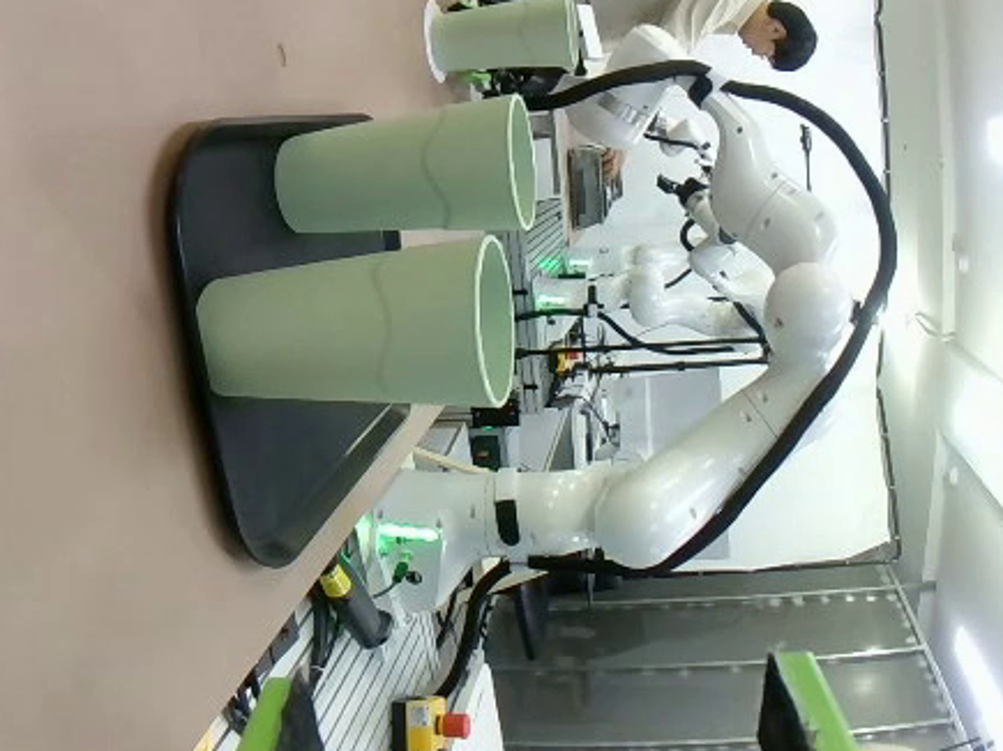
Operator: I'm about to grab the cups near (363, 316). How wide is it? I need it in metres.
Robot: Around 0.071 metres, I'd say.
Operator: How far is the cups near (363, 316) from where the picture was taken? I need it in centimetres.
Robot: The cups near (363, 316) sits about 38.4 centimetres away.
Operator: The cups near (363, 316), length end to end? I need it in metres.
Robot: close to 0.166 metres
